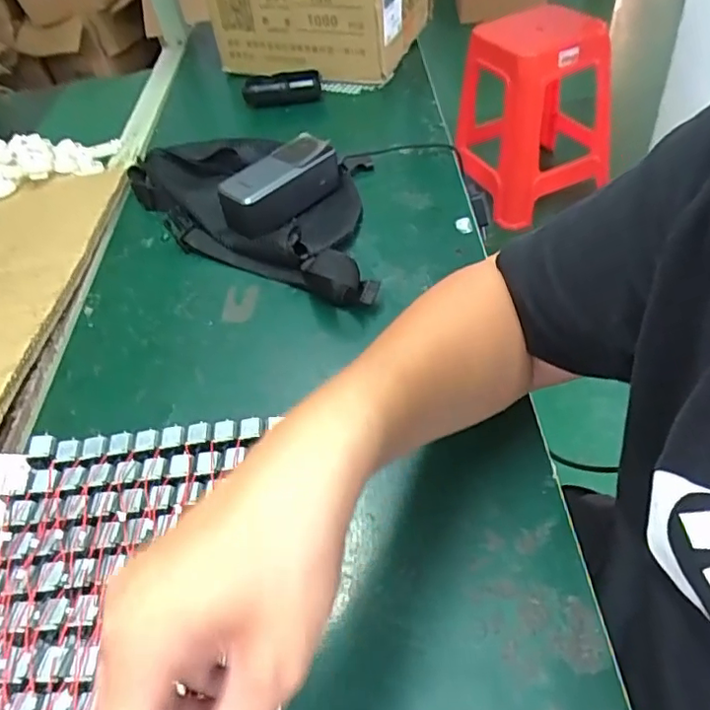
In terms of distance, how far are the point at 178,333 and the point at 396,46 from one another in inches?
23.30

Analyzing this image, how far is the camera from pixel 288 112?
2.709ft

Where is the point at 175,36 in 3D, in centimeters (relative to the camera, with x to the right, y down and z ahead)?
(-31.3, -55.4, 100.5)

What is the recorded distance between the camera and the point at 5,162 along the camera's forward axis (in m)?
0.718

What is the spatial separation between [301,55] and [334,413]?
734 mm

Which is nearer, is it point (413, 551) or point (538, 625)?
point (538, 625)

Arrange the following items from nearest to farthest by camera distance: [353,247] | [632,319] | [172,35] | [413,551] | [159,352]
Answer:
[632,319], [413,551], [159,352], [353,247], [172,35]

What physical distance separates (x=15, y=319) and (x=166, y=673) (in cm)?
43.8

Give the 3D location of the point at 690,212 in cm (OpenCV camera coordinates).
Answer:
(14.0, -5.9, 24.1)

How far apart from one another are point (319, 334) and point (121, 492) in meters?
0.205

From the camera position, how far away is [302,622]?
0.200 metres

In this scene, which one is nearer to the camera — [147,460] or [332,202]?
[147,460]

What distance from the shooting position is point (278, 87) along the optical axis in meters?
0.824

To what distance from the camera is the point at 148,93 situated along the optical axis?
1012 mm

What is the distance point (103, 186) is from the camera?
0.687 m

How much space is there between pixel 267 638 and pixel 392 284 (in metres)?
0.391

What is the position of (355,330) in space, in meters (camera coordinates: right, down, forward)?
(0.000, -0.021, 0.511)

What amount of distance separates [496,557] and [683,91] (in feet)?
4.518

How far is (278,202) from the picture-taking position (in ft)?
1.928

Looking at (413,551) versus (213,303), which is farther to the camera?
(213,303)

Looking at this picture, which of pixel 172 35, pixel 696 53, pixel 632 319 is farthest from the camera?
pixel 696 53

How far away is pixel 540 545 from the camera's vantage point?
366 mm

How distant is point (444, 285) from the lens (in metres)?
0.385
